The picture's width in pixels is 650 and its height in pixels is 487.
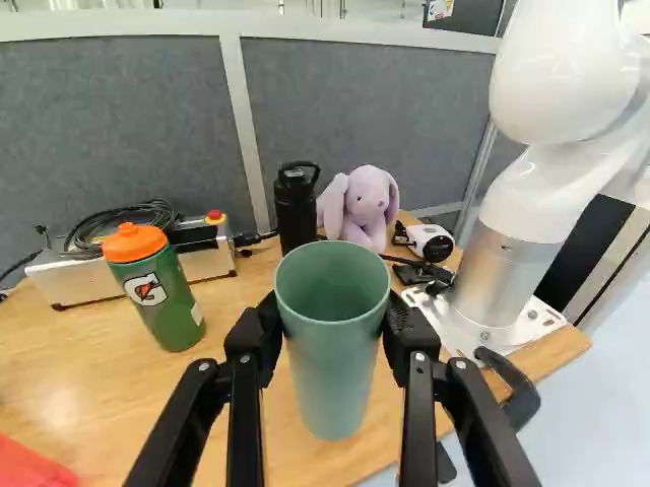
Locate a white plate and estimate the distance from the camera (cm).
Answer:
[538,321], 44.0 cm

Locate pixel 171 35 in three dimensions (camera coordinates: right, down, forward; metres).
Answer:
(-0.322, -0.431, 0.463)

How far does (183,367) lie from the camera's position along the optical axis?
37.5 centimetres

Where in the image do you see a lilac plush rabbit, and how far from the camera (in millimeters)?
[365,208], 559 millimeters

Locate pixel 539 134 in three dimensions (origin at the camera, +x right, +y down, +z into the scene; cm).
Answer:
(22.5, -13.1, 26.3)

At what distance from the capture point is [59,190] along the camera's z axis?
0.513m

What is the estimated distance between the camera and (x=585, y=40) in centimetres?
20.4

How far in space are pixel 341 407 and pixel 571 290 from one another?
1091mm

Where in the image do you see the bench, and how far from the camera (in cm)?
[92,376], 35.9 cm

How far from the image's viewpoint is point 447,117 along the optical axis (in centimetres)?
79.7

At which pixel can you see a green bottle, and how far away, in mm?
(168, 305), 346 mm

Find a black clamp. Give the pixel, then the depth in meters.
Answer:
[515, 383], 0.335 meters

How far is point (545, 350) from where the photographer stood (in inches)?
15.82

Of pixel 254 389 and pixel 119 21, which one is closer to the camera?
pixel 254 389

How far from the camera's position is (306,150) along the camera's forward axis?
676mm

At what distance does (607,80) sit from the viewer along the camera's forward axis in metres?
0.211

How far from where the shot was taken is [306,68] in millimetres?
578

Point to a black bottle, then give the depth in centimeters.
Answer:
(296, 210), 40.1 centimeters

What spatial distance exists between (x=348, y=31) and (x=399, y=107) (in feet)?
0.771

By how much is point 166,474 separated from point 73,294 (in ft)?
1.913

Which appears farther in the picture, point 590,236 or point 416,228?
point 590,236

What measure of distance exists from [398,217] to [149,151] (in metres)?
0.694

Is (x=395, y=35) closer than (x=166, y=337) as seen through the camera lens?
No
